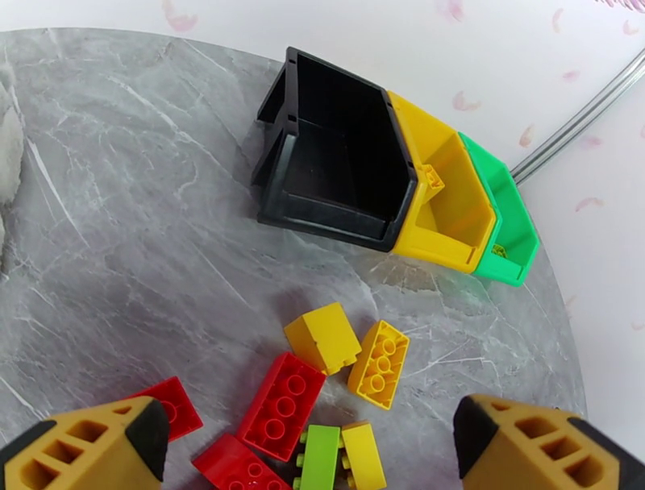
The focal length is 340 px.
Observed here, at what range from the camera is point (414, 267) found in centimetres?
33.9

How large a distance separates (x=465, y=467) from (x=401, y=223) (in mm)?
222

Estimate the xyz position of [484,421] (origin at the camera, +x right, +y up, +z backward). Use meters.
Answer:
(0.046, -0.045, -0.074)

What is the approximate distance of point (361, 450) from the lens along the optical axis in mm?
187

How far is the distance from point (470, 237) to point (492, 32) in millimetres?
351

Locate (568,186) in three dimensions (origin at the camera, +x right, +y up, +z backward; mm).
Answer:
(582, 152, -589)

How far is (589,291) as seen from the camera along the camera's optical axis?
20.95 inches

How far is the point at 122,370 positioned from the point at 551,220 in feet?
2.70

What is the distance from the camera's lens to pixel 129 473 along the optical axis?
0.203 feet

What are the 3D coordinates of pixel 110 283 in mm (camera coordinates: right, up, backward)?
(-132, -19, -190)

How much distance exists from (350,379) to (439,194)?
263 millimetres

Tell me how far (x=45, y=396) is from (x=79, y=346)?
43mm

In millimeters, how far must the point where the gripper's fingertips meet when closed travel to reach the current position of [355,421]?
161

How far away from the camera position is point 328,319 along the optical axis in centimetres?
22.2

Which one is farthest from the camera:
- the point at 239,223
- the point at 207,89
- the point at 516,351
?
the point at 516,351

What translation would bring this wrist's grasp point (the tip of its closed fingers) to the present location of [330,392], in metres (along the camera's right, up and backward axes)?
(0.010, -0.052, -0.142)

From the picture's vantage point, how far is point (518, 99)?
51.3cm

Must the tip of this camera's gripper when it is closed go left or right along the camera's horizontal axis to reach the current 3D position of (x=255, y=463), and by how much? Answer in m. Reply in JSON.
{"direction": "left", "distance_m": 0.035}

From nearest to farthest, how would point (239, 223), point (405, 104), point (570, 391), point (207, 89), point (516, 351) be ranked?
point (239, 223) → point (207, 89) → point (405, 104) → point (516, 351) → point (570, 391)

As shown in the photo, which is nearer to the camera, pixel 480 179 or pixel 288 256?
pixel 288 256

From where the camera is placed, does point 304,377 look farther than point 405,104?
No

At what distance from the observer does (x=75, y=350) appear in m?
0.16

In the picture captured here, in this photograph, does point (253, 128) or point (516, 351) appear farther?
point (516, 351)

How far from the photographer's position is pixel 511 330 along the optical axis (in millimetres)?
386

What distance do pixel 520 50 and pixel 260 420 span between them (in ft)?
2.08

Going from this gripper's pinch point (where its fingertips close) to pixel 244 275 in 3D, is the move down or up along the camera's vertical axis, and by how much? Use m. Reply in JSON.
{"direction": "up", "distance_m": 0.032}

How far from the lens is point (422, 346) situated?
29.4 cm
